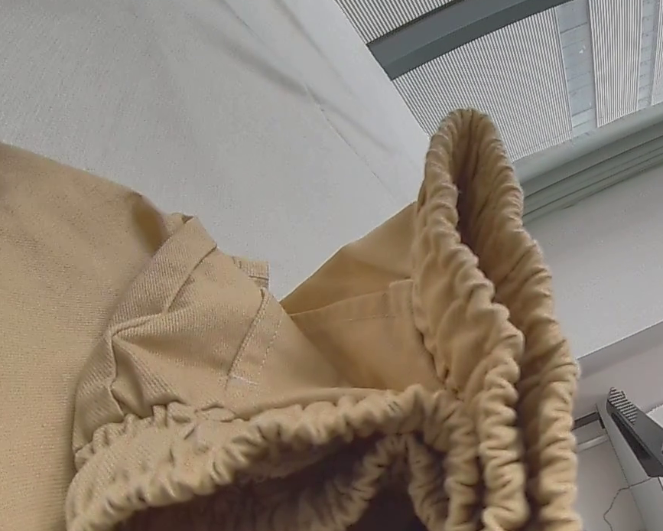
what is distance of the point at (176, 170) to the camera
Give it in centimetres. 25.3 cm
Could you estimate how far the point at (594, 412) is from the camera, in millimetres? 1785 mm
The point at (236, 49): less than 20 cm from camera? no
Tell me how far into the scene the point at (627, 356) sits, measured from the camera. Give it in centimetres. 177.7 cm
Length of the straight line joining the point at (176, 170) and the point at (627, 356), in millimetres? 2385 mm
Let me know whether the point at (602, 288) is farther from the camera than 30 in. yes
